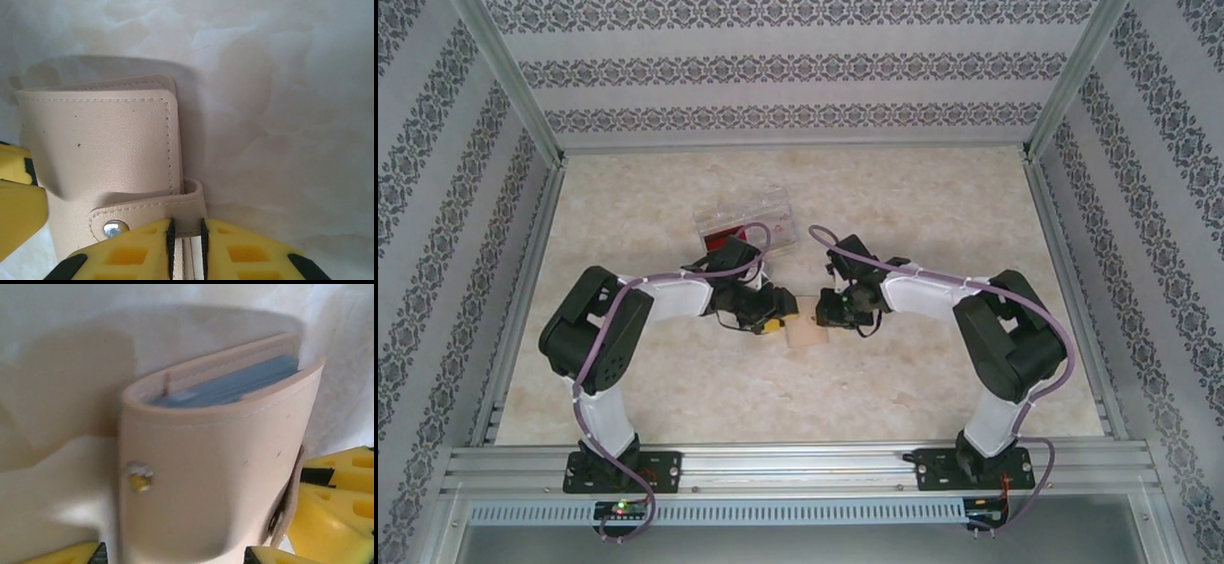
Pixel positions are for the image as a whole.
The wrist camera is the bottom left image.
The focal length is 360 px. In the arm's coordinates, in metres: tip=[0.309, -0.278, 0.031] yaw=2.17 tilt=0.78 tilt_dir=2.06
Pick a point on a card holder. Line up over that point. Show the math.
Card holder: at (206, 465)
Going straight down, the gripper lands at: (176, 561)
Gap right in the picture ≈ 0.005 m
Gap up in the picture ≈ 0.030 m
Picture right, in the arm's axes = (cos(yaw), sin(yaw)) = (cos(2.17), sin(2.17)) = (-0.564, 0.826)
Picture up, in the arm's axes = (-sin(yaw), cos(yaw)) = (-0.826, -0.564)
Move = gap right × picture right + gap up × picture up = 0.005 × (-0.564, 0.826) + 0.030 × (-0.826, -0.564) = (-0.028, -0.013) m
Target = tip + move = (0.309, -0.278) + (-0.028, -0.013) = (0.281, -0.291) m
Length of the move = √((-0.028)² + (-0.013)²) = 0.031 m
Lined up before moving (within 0.02 m)? 0.031 ≥ 0.02, so no
